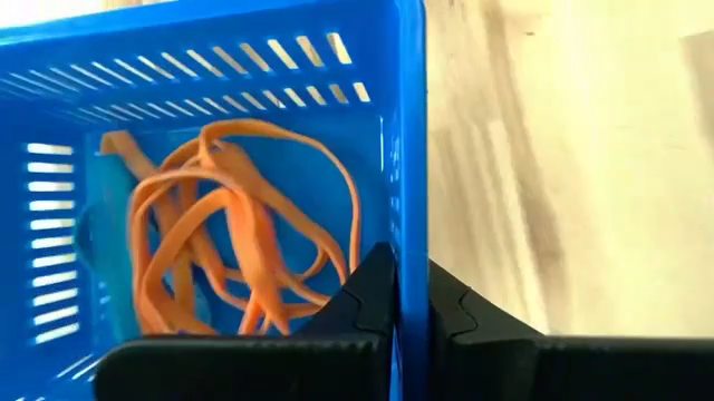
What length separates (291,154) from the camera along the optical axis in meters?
0.186

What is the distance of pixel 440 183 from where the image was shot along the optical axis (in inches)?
8.34

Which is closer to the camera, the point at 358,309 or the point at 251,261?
the point at 358,309

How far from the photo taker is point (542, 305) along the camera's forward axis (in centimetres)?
20.0

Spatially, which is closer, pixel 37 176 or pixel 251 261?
pixel 251 261

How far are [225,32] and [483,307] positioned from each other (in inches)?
4.08

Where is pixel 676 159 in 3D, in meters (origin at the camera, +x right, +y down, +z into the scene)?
(0.164, -0.023, 0.185)

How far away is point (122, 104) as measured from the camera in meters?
0.164

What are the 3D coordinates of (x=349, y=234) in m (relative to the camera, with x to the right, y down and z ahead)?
(-0.005, 0.015, 0.181)

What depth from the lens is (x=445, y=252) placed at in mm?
211

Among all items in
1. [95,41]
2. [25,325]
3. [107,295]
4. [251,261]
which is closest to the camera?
[95,41]

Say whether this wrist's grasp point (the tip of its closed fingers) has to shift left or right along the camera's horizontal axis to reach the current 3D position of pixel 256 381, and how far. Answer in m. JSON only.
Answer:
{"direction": "left", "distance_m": 0.020}

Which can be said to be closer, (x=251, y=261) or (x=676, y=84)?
(x=251, y=261)

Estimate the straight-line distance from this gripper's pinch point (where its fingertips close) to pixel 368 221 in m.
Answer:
0.070

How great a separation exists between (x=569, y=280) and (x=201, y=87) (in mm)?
207

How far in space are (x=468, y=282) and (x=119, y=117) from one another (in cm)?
20.7

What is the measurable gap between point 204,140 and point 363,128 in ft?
0.250

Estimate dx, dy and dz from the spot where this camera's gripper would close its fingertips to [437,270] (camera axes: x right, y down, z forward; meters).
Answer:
(0.008, -0.003, -0.024)

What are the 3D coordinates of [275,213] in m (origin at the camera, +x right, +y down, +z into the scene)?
(-0.044, 0.005, 0.189)

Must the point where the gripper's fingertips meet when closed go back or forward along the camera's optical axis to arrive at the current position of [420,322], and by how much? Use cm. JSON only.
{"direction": "back", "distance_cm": 3.9}

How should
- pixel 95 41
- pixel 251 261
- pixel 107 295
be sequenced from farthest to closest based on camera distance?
pixel 107 295
pixel 251 261
pixel 95 41

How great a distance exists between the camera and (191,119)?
0.603 ft

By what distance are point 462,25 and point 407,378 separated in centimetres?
20.1

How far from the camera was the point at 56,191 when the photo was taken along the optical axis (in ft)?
0.647

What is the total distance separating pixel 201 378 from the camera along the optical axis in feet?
0.117

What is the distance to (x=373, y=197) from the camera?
0.178 metres

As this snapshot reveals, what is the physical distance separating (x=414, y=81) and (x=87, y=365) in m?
0.234
